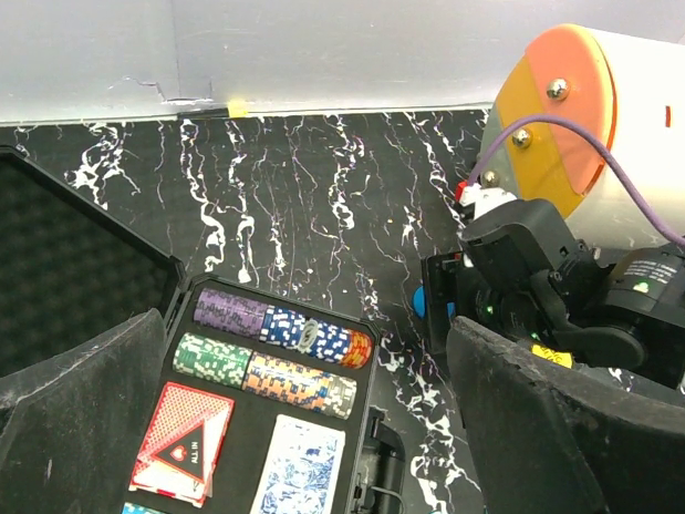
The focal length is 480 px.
Say the depth of pixel 271,404. A rough figure will do. Don't use digits.
=> Forty-four centimetres
Which of pixel 619,465 or pixel 53,42 is the shorter distance from the camera?
=> Pixel 619,465
I want the depth gap: how far behind pixel 58,255 is pixel 298,243? A rough figure will do. Don't use digits.
=> Nineteen centimetres
